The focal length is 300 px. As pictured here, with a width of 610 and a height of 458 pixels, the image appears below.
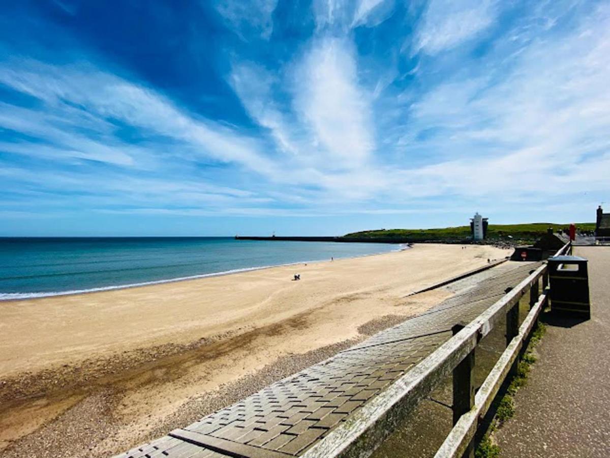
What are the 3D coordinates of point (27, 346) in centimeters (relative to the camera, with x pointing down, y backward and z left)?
(455, -1146, 1075)

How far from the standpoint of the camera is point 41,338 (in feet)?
40.5

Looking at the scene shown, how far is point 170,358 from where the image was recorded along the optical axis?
31.8ft

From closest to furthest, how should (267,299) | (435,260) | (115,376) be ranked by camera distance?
(115,376) < (267,299) < (435,260)

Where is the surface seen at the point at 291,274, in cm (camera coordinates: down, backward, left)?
(481, -3131, 148)

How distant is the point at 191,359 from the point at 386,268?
87.2ft

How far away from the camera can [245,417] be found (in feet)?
13.8

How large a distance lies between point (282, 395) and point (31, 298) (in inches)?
992

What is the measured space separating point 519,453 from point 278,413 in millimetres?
2559

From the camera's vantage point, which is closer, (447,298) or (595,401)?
(595,401)

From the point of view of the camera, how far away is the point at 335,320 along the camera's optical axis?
1283 centimetres

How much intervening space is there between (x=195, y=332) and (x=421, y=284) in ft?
51.3

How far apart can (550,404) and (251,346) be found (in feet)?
28.2

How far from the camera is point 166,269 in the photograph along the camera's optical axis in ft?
125

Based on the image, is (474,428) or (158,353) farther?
(158,353)

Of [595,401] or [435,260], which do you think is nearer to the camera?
[595,401]

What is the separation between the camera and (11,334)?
13055 mm

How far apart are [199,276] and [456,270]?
26299mm

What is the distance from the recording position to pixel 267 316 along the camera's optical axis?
14383 mm

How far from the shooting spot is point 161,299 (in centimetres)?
1930

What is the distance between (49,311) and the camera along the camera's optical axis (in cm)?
1688

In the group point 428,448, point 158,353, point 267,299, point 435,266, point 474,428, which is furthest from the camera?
point 435,266

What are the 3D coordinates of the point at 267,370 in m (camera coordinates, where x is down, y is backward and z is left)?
(3.96, -8.29, 1.06)
